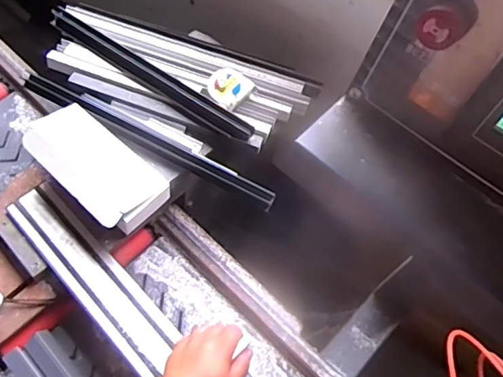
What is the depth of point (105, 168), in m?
0.770
